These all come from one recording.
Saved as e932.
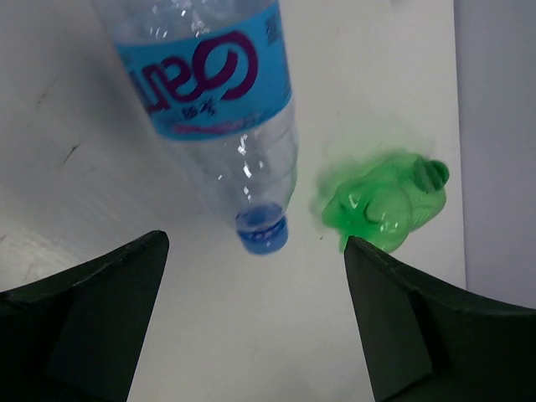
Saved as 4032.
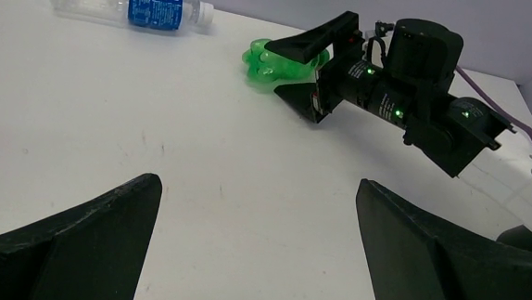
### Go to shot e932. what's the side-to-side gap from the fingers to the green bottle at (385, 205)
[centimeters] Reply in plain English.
Roughly 8.5 cm to the right for the green bottle at (385, 205).

